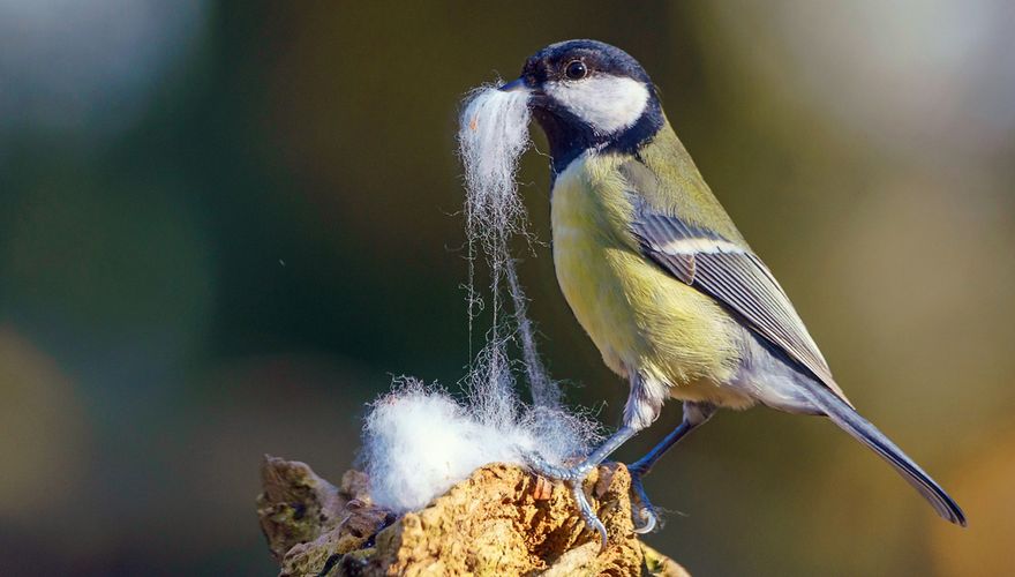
- Guess how far the clump of cotton fluff @ (489,404) is from the lens. Reply in plain English.
- From the lens, the clump of cotton fluff @ (489,404) is about 294 millimeters away.
- What width must the gripper clear to close on the clump of cotton fluff @ (489,404)? Reply in plain English.
- The physical width of the clump of cotton fluff @ (489,404) comes out to 42 millimeters.
- how long is the clump of cotton fluff @ (489,404)
Reply in plain English.
- At full length, the clump of cotton fluff @ (489,404) measures close to 86 millimeters.
